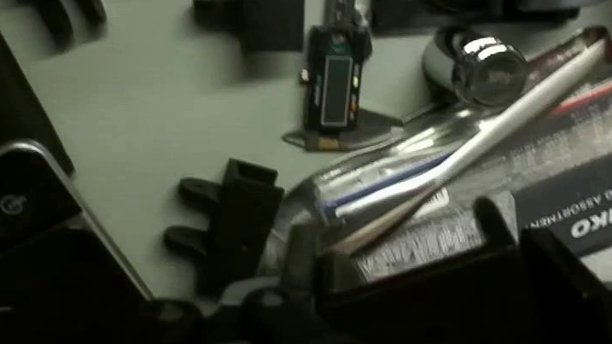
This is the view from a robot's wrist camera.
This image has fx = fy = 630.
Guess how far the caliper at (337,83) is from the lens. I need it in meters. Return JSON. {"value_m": 0.366}
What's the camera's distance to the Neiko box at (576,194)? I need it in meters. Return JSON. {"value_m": 0.389}
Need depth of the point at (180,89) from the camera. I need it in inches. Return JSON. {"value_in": 14.5}
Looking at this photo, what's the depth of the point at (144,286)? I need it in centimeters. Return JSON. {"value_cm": 39.6}
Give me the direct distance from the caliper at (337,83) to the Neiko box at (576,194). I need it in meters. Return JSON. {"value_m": 0.165}
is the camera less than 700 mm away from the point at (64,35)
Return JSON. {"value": true}
